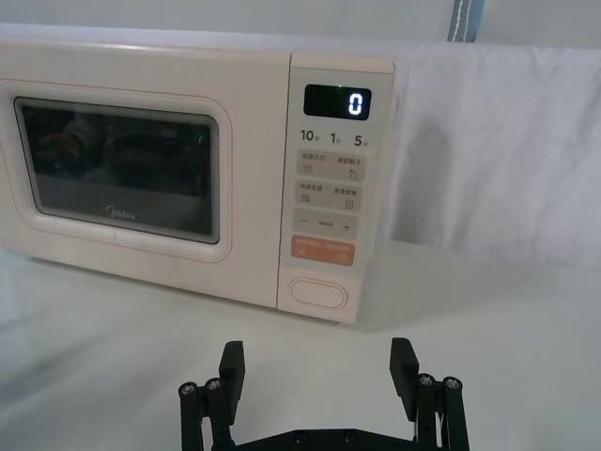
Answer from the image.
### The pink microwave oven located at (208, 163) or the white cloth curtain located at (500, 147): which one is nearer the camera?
The nearer to the camera, of the pink microwave oven located at (208, 163) and the white cloth curtain located at (500, 147), is the pink microwave oven.

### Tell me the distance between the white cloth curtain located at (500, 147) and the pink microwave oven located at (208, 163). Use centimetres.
A straight line from the white cloth curtain located at (500, 147) to the pink microwave oven located at (208, 163) would be 47.6 cm long.

